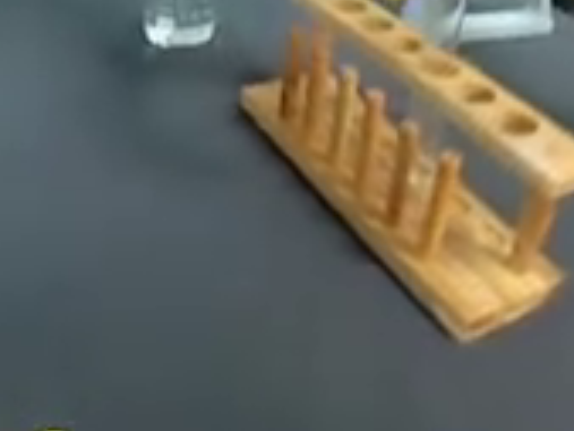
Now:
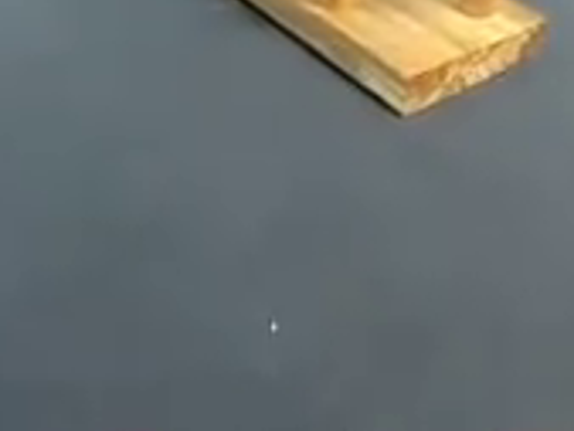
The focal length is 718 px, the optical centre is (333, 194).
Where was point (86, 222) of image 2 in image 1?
[254, 400]
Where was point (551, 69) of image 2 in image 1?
[570, 310]
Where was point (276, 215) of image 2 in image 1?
[376, 409]
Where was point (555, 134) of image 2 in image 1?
[559, 363]
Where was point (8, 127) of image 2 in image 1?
[190, 319]
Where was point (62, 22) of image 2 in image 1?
[219, 232]
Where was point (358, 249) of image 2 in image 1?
out of view
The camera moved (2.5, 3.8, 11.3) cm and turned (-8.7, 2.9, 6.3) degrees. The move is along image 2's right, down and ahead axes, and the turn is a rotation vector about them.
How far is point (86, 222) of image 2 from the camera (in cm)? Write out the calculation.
Same point in image 1: (254, 400)
Lens distortion: too large to triangulate
Depth ~ 18.4 cm
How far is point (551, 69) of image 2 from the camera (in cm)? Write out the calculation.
Same point in image 1: (570, 310)
Lens distortion: too large to triangulate
Depth ~ 24.2 cm
